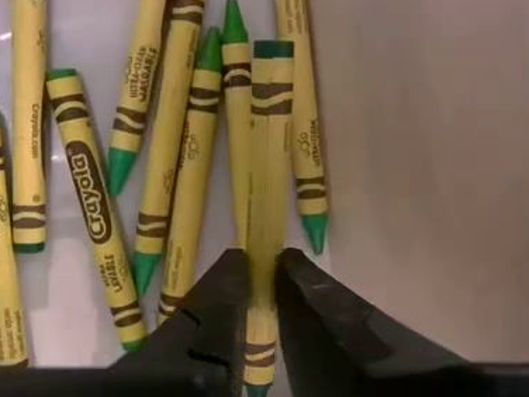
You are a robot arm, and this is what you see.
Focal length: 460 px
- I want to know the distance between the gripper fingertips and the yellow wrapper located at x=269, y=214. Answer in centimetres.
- That's about 1.8cm.
